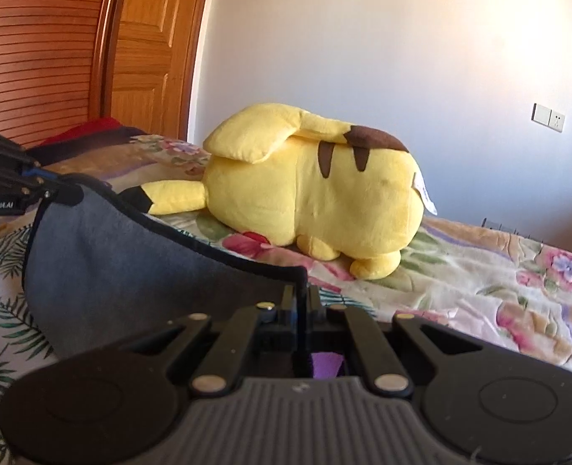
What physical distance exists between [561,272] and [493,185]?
0.804 metres

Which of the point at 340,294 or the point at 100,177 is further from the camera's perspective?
the point at 100,177

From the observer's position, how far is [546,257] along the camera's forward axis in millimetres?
525

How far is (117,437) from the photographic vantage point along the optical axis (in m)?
0.039

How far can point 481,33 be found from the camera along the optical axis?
93.7 cm

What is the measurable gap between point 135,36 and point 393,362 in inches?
65.68

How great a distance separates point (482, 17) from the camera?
2.957 ft

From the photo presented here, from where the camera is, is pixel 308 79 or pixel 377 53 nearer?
pixel 377 53

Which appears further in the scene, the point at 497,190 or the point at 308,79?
the point at 308,79

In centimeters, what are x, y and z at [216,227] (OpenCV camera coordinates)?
(-11.5, -0.9, 50.4)

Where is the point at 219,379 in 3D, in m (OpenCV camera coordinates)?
(-0.014, 0.030, 0.058)

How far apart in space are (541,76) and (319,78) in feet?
3.509

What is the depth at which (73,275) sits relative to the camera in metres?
0.192

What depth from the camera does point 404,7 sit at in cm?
105.0

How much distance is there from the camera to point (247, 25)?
55.56 inches

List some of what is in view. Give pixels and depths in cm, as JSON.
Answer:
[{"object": "wooden door", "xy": [149, 41], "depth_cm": 125.9}, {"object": "towel", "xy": [132, 263], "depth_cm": 18.7}]

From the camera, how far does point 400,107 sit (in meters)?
1.241

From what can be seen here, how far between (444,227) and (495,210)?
832 millimetres
